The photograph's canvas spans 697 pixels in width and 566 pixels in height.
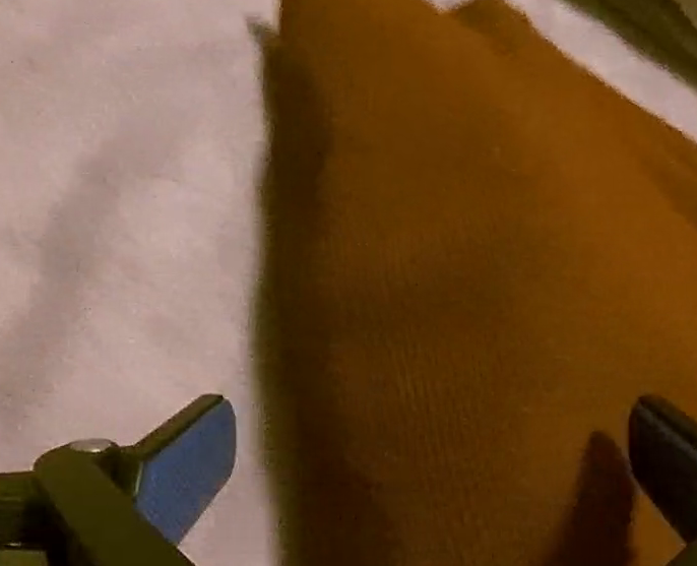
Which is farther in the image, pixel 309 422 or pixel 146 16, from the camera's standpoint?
pixel 146 16

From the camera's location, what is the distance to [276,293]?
7.31 inches

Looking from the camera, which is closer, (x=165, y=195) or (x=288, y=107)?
(x=165, y=195)

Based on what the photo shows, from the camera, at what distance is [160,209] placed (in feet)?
0.58

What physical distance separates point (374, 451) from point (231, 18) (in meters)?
0.14

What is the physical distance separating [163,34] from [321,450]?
122 millimetres

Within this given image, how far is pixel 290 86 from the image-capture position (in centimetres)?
21.1

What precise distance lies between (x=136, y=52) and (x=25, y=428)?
0.11m

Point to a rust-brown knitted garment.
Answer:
[486,244]

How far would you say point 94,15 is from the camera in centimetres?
19.1

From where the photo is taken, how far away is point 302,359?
0.17 m

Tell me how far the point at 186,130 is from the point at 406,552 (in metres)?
0.12

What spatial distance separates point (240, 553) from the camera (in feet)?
0.49

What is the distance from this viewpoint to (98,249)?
16.4cm

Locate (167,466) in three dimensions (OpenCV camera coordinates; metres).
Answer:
(-0.027, 0.027, 0.107)

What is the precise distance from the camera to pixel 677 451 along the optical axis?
4.56 inches

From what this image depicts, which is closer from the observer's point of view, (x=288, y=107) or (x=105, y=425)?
(x=105, y=425)

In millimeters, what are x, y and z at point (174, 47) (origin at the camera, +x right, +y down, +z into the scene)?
(-50, -65, 202)
